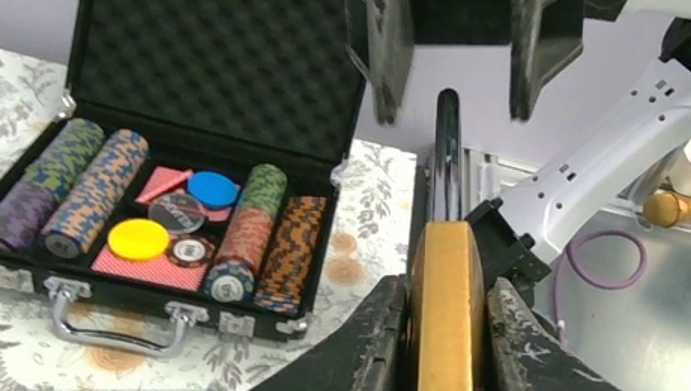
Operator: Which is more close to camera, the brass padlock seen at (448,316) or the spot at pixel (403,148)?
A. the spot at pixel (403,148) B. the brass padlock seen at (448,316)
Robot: B
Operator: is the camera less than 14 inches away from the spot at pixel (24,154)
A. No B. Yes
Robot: A
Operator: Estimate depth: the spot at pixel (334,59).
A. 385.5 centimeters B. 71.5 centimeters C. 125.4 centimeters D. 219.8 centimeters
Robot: B
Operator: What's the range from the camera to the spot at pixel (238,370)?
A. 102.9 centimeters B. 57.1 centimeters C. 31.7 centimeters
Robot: B
